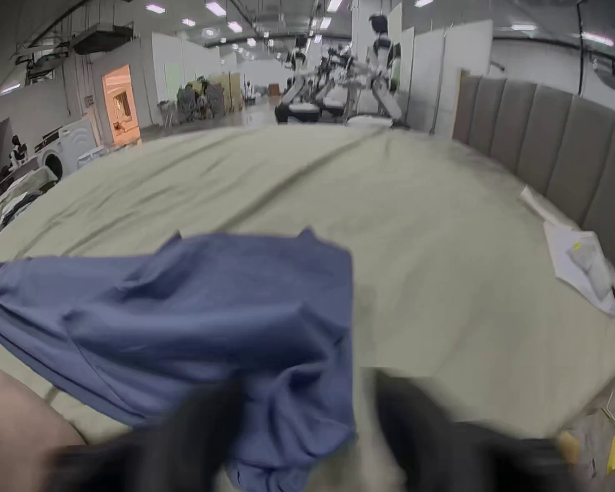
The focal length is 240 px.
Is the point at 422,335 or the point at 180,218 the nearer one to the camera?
the point at 422,335

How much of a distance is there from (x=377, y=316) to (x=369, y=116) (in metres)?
2.72

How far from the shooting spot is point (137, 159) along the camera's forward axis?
628mm

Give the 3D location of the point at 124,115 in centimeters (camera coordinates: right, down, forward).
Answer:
(-594.7, -452.1, 559.1)

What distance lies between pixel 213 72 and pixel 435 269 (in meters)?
8.81

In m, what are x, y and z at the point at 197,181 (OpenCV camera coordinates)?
(-0.196, -0.119, 0.388)

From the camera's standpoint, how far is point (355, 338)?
15.6cm

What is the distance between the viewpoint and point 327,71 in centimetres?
329.6

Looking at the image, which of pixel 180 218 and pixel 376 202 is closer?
pixel 180 218

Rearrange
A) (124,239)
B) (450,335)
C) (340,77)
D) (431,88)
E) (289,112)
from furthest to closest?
(340,77), (289,112), (431,88), (124,239), (450,335)

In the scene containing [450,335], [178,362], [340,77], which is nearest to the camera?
[178,362]

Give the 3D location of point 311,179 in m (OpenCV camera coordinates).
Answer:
(0.006, -0.110, 0.382)

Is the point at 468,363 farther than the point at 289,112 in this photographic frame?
No

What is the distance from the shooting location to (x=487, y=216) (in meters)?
0.32

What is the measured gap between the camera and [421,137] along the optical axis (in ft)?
2.76

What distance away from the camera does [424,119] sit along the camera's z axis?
10.219 ft

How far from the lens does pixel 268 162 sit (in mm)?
456

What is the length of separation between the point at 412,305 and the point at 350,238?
10.0 cm

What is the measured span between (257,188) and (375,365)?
0.29m

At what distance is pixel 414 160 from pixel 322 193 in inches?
13.13

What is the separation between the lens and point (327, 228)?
0.26 m

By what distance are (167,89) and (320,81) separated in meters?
4.86

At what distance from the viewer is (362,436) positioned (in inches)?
4.01
